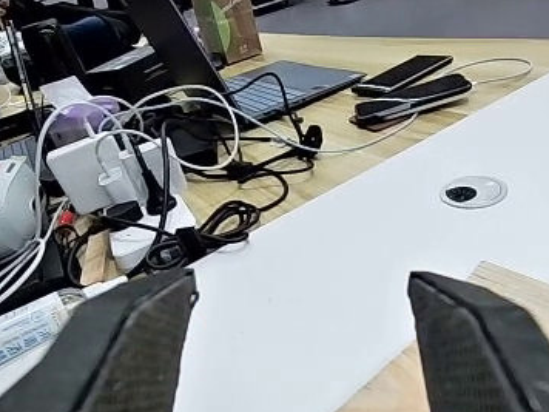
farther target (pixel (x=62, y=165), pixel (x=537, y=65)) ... Pixel (x=537, y=65).
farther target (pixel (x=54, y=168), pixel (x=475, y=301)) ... Pixel (x=54, y=168).
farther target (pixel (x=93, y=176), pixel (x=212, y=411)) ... Pixel (x=93, y=176).
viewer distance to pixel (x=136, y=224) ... 47.8 cm.
